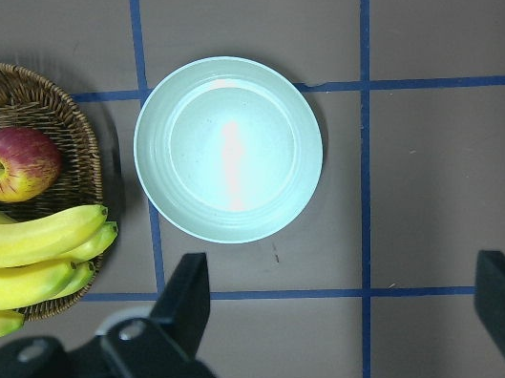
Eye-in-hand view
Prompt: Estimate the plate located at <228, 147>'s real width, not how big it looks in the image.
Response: 197 mm.

